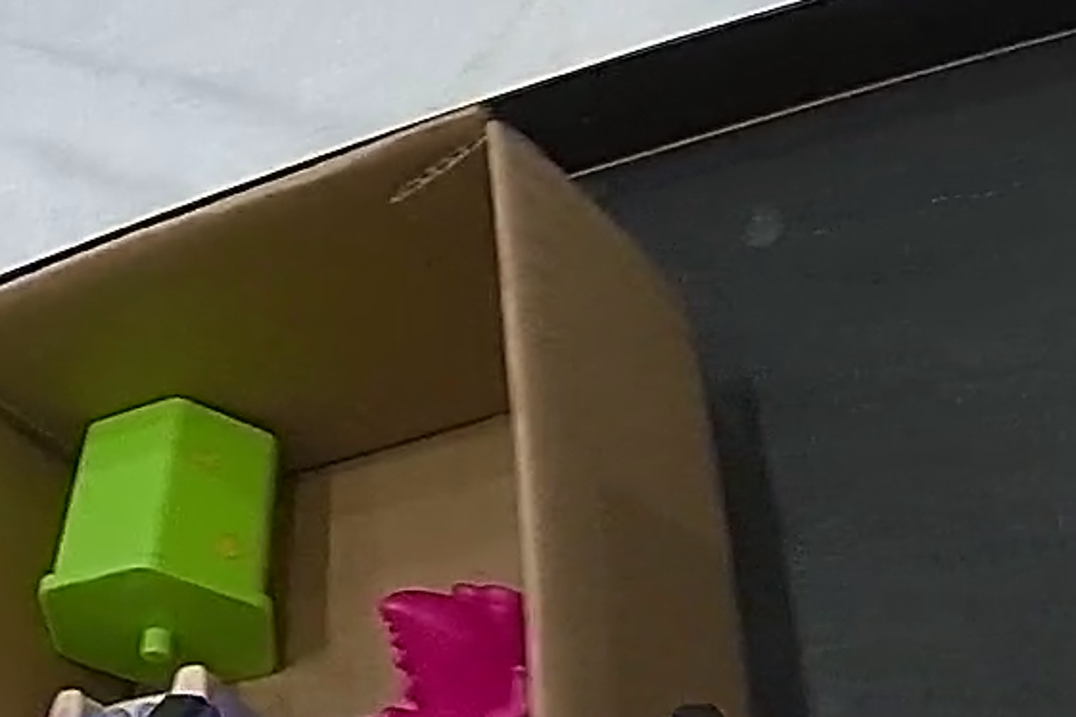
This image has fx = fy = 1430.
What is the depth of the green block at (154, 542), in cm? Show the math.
Actual span: about 4.4 cm
Opposite edges: (60, 542), (267, 542)
Span in pixels = 267 - 60 = 207 px
Depth = focal length * actual span / span in pixels = 1430 * 4.4 / 207 = 30.4 cm
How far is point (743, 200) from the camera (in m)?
0.325
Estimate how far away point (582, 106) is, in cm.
33.1
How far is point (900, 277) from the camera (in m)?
0.299
